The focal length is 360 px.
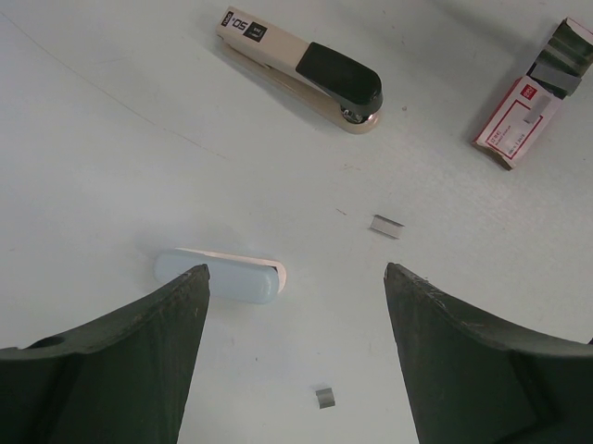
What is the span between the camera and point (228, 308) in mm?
324

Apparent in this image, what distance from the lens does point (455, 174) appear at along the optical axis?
310 millimetres

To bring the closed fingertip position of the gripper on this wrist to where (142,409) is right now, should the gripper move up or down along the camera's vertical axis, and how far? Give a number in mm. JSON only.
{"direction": "down", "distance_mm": 26}

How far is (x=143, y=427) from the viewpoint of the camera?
0.09 m

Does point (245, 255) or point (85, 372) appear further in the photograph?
point (245, 255)

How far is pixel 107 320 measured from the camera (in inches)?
3.47

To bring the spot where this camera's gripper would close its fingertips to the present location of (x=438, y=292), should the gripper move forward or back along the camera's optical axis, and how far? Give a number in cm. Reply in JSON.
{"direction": "back", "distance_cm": 4.6}

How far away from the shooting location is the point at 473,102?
30.7 cm

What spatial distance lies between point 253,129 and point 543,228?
0.27 metres

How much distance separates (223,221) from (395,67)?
0.661ft

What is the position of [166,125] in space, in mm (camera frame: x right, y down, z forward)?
(-121, -90, 326)

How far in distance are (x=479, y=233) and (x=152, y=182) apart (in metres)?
0.29

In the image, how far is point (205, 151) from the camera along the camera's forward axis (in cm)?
32.4

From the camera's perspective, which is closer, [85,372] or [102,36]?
[85,372]

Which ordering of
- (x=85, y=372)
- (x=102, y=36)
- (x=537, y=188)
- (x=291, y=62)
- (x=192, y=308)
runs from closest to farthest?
(x=85, y=372) < (x=192, y=308) < (x=291, y=62) < (x=537, y=188) < (x=102, y=36)

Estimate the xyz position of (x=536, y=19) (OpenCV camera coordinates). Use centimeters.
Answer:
(19.9, -17.3, 30.2)

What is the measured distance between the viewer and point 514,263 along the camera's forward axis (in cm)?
30.8

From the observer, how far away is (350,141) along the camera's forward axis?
0.32 m

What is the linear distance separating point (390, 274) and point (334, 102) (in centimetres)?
21.0

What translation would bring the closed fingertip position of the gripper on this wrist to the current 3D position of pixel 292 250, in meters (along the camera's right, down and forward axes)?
(-0.005, 0.005, 0.170)

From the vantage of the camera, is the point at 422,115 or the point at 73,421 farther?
the point at 422,115

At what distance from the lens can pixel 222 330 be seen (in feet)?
1.07

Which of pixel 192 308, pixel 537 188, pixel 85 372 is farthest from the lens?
pixel 537 188

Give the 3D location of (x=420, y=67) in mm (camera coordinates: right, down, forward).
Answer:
(104, -135, 310)

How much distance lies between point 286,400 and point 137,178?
0.793 feet

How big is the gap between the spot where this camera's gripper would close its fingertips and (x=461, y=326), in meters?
0.08

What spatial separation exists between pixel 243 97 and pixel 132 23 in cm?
12.5
